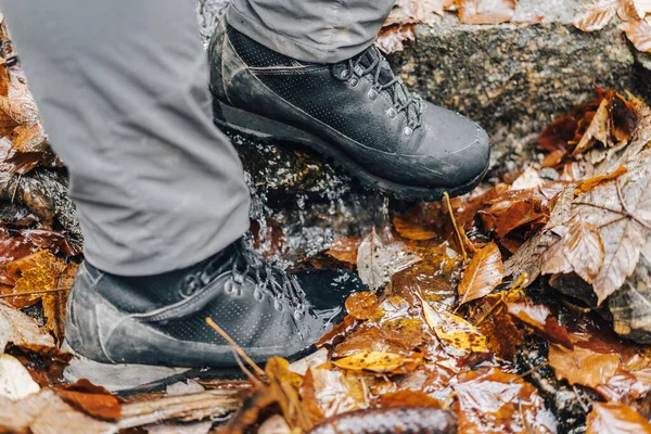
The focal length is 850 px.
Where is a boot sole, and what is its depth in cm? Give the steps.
Pixel: (329, 153)
Endpoints: (214, 110), (466, 192)
Span in pixels = sqrt((466 - 214)^2 + (192 - 110)^2) = 265 px
Actual span ≈ 30.0 cm
Distance = focal length * actual span / span in pixels = 850 * 30.0 / 265 = 96.2 cm
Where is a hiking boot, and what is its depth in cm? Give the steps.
Pixel: (184, 311)
Endpoints: (65, 335), (360, 288)
Span in pixels = sqrt((360 - 65)^2 + (335 - 288)^2) = 299 px
Actual span ≈ 26.9 cm
Distance = focal length * actual span / span in pixels = 850 * 26.9 / 299 = 76.5 cm
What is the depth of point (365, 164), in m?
0.958
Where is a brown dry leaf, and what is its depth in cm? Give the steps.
Pixel: (43, 280)
Endpoints: (30, 255), (62, 336)
Span in pixels = sqrt((62 - 30)^2 + (336 - 255)^2) = 87 px
Actual span ≈ 9.1 cm
Distance = focal length * actual span / span in pixels = 850 * 9.1 / 87 = 88.9 cm
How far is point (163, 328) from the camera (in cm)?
75.4
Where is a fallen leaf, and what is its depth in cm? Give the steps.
Pixel: (378, 362)
Endpoints: (333, 362), (421, 362)
Span in pixels = 421 - 333 = 88 px
Actual span ≈ 8.0 cm
Distance = focal length * actual span / span in pixels = 850 * 8.0 / 88 = 77.3 cm
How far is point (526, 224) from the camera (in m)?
0.892
